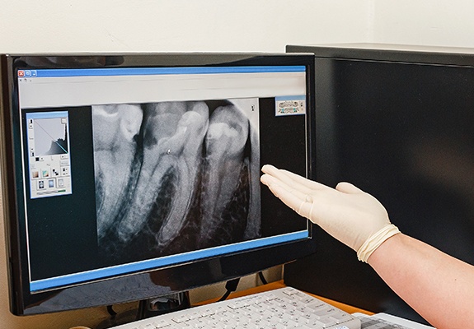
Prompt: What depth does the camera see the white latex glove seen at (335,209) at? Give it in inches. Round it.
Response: The white latex glove seen at (335,209) sits about 54 in away.

